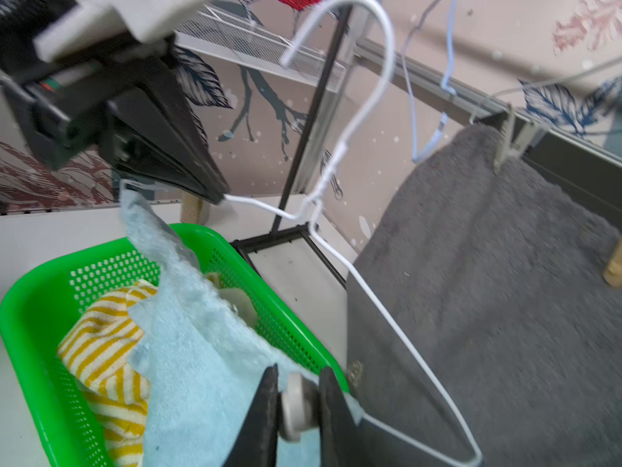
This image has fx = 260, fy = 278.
sensor-to-pixel (142, 150) distance (cm): 17.2
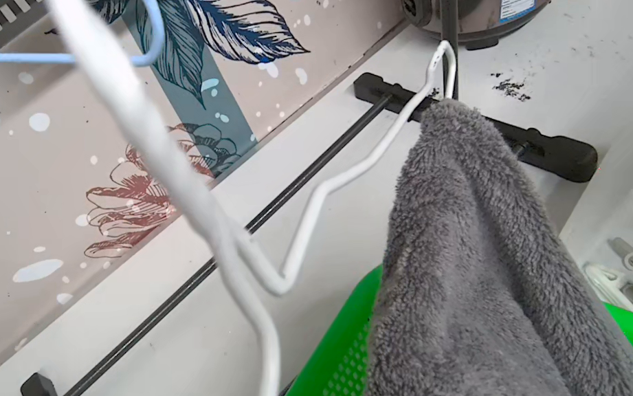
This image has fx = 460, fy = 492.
sensor-to-pixel (167, 20) distance (cm): 58.3
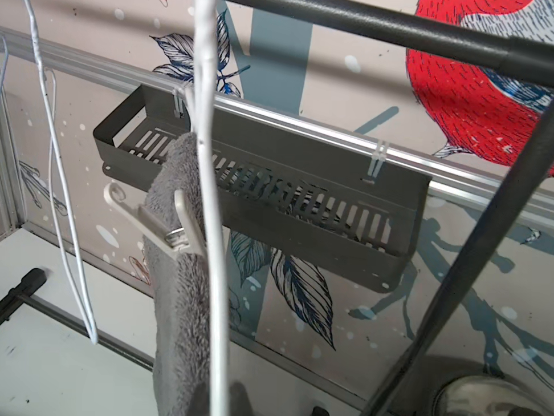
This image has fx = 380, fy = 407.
sensor-to-pixel (328, 364) distance (cm): 73.6
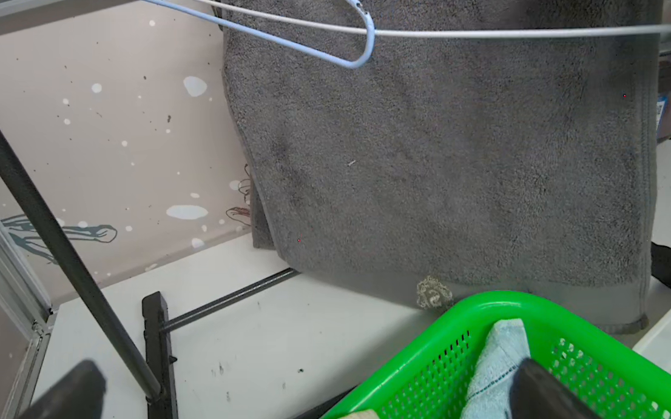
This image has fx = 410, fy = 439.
sensor-to-pixel (110, 219) distance (cm): 64.1
